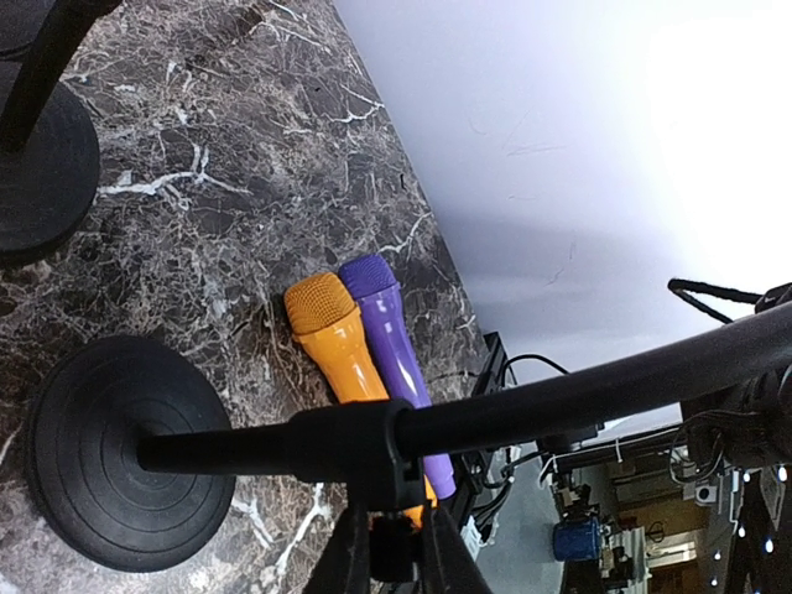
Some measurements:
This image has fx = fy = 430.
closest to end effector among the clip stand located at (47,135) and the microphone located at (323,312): microphone
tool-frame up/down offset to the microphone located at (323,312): 29 mm down
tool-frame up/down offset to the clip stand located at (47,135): 98 mm up
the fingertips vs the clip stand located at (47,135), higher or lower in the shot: lower
